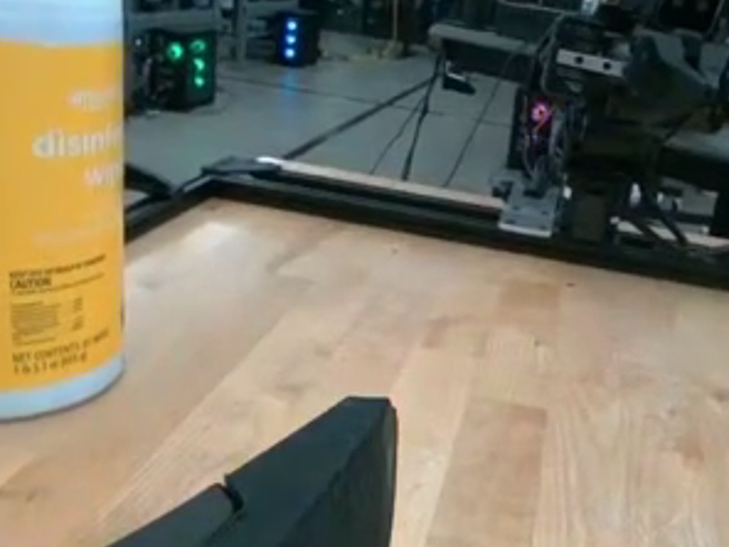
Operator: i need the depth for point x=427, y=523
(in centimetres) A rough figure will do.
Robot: 37
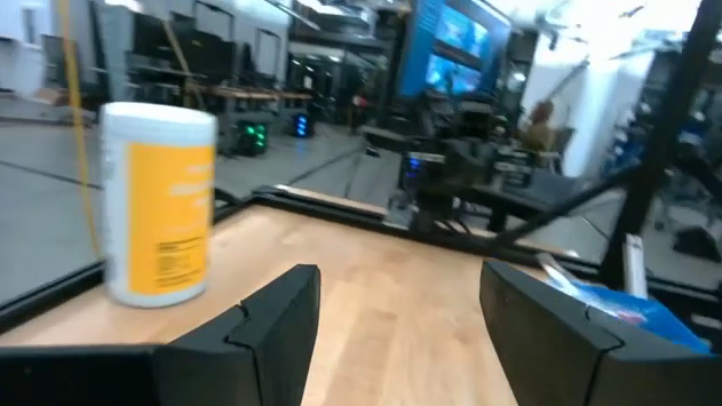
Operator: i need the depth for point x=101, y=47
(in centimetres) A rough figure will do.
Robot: 423
